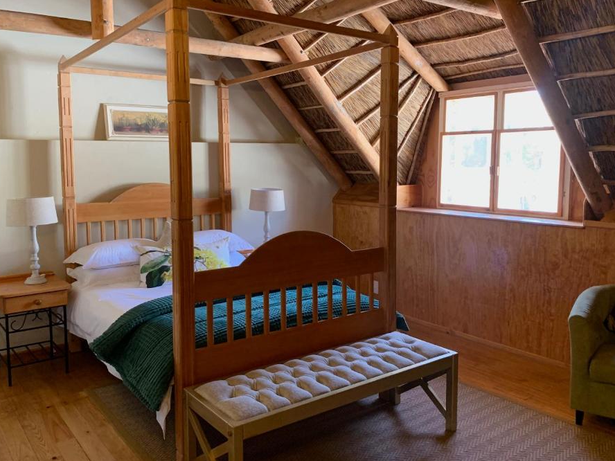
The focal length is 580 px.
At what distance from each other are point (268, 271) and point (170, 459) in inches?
40.0

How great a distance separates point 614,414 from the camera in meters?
3.04

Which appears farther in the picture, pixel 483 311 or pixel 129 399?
pixel 483 311

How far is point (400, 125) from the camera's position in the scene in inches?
193

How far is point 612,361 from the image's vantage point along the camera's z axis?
301cm

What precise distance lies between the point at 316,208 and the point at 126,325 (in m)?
2.83

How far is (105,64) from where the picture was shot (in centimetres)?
439

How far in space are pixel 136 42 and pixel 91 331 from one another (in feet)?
6.39

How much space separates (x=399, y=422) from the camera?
10.6 ft

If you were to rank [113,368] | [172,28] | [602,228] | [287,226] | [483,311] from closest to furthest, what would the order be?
1. [172,28]
2. [113,368]
3. [602,228]
4. [483,311]
5. [287,226]

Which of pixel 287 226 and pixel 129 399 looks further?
pixel 287 226

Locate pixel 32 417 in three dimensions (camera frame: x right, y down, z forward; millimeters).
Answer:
(-1528, 1040, 3192)

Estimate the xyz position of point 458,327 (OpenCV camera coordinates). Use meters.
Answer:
(1.20, 0.77, 4.69)

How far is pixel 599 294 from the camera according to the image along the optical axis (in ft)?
10.9

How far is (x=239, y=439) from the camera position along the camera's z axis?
2260 mm

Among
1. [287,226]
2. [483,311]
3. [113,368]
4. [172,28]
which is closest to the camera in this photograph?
[172,28]

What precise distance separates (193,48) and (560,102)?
249 cm

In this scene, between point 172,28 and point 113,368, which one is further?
point 113,368

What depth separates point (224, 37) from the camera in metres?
4.73

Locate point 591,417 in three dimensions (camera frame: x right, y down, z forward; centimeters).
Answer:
(158, 104, 330)

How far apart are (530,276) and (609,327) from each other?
92cm

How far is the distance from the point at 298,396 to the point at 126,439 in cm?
110

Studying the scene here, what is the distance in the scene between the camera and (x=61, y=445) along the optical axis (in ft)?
9.53
